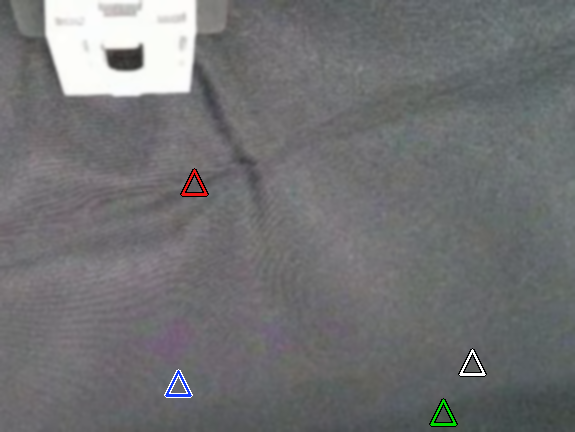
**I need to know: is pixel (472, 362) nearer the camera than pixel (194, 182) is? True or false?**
False

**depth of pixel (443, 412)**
0.297 m

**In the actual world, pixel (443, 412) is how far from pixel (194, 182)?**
0.150 m

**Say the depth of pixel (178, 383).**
0.268 m

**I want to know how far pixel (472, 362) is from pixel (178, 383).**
0.112 m

